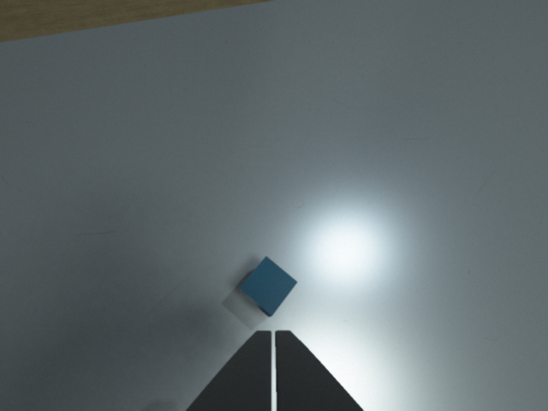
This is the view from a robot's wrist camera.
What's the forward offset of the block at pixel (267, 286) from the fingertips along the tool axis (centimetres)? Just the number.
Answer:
8.5
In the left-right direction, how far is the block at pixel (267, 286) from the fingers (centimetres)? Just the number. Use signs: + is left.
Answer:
+0.3
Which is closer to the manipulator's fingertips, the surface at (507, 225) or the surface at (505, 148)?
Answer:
surface at (507, 225)
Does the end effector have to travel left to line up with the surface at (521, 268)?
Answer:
no
